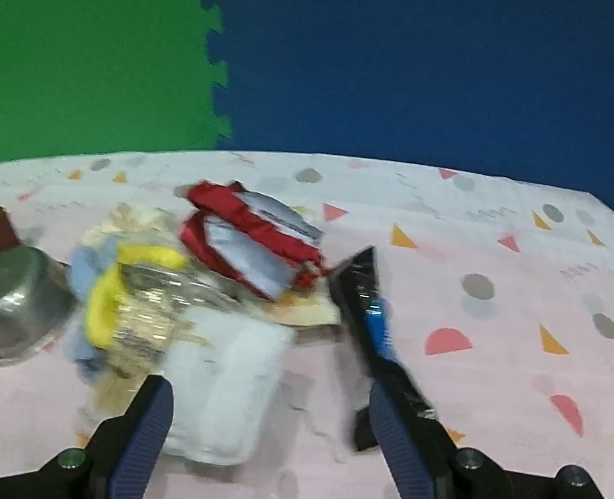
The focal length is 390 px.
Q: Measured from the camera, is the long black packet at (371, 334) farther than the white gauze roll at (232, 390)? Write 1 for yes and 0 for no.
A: 1
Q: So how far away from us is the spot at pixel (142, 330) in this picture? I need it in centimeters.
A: 21.0 cm
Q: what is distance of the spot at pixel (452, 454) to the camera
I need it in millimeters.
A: 77 mm
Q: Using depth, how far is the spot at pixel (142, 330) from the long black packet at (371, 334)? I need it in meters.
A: 0.139 m
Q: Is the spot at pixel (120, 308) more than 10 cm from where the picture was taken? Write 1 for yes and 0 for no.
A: 1
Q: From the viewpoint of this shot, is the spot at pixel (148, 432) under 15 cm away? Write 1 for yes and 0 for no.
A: 1
